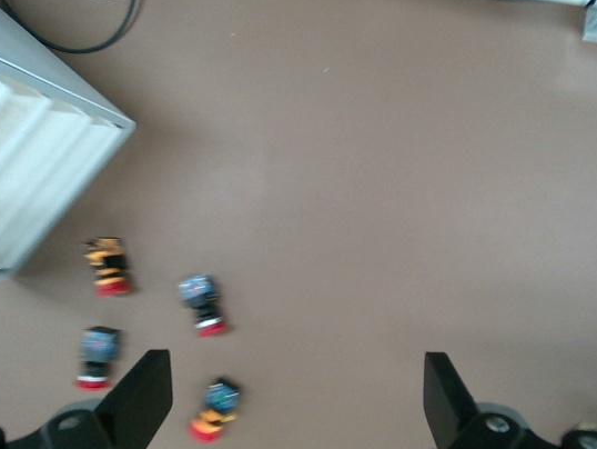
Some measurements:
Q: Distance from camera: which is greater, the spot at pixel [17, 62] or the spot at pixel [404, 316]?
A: the spot at pixel [404, 316]
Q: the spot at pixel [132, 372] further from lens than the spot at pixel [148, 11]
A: no
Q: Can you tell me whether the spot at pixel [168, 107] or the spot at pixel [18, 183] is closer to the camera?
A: the spot at pixel [18, 183]
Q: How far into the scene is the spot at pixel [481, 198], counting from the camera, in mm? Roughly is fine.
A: 543 mm
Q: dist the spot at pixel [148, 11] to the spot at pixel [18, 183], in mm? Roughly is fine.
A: 288 mm
